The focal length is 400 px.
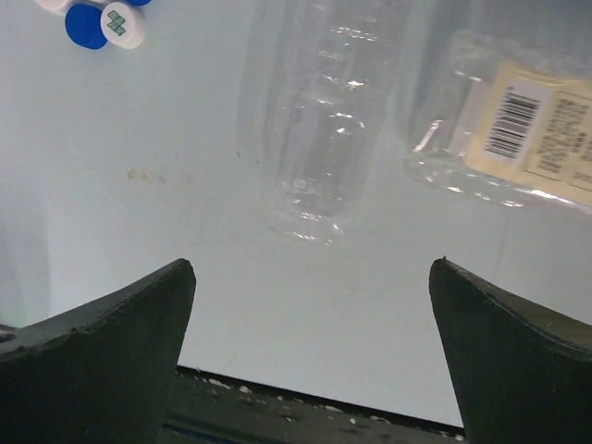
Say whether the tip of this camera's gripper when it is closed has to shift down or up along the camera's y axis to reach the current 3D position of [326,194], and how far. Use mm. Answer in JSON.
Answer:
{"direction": "up", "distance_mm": 38}

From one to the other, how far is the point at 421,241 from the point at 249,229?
0.131 meters

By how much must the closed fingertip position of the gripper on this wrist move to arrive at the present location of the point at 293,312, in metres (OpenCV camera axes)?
(-0.007, 0.054, 0.171)

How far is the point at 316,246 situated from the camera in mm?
304

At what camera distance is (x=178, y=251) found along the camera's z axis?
33.6 cm

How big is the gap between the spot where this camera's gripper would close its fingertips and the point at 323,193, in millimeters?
151

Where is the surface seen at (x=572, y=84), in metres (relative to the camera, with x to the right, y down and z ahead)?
(0.123, -0.061, 0.171)

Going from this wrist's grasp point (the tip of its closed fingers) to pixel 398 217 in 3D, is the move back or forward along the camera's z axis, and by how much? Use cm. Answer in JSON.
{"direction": "forward", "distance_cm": 13.5}

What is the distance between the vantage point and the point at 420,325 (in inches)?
11.69

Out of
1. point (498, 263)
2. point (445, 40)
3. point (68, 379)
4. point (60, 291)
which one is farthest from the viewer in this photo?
point (60, 291)

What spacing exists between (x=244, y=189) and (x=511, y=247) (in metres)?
0.197

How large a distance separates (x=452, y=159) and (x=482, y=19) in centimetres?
8.9

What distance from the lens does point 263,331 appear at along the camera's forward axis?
331mm

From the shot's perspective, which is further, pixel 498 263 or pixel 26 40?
pixel 26 40

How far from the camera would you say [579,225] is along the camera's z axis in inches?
10.03

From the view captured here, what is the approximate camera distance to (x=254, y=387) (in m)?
0.344

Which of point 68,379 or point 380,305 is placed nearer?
point 68,379

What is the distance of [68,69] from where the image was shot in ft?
1.068

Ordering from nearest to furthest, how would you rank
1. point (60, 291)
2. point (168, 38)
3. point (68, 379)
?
point (68, 379)
point (168, 38)
point (60, 291)

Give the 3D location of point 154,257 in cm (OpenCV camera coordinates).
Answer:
(-11.9, 3.0, 34.2)

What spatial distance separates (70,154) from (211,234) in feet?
0.460

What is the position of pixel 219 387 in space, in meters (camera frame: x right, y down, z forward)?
(-0.067, 0.145, 0.351)

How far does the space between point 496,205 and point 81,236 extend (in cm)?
33.8

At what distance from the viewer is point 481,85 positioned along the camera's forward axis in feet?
0.831

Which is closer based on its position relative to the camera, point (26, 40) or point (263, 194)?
point (263, 194)

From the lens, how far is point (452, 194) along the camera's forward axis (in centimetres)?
27.2

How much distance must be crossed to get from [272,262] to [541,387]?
0.252 m
